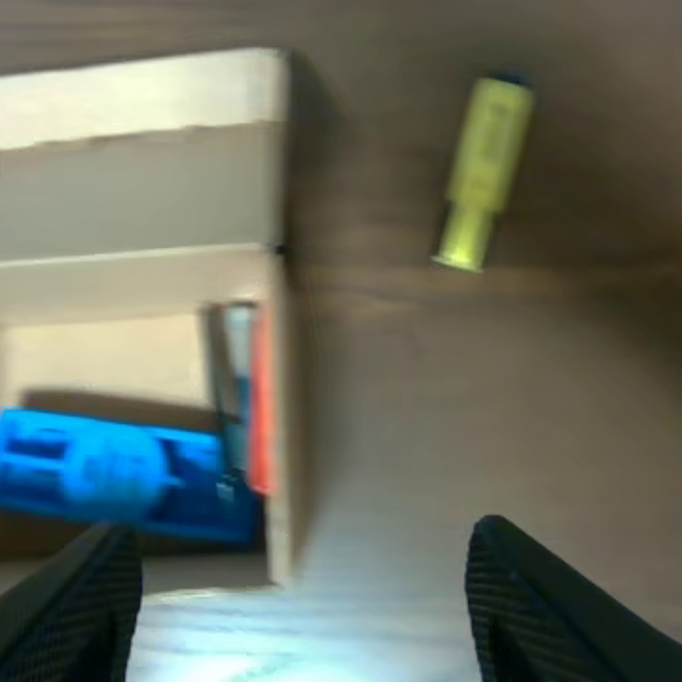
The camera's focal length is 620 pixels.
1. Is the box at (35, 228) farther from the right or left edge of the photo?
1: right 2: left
1
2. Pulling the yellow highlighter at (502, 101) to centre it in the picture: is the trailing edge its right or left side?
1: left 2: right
2
